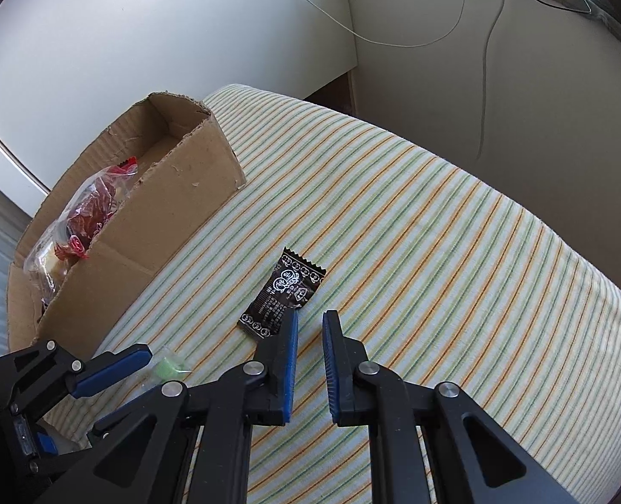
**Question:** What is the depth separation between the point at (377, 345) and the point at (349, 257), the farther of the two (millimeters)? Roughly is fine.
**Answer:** about 24 millimetres

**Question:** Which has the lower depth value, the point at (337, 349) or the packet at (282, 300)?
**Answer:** the point at (337, 349)

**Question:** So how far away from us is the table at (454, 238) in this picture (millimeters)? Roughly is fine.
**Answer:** about 137 millimetres

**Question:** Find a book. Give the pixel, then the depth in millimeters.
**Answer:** not in view

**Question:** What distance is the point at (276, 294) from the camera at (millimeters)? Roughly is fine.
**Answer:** about 135 millimetres

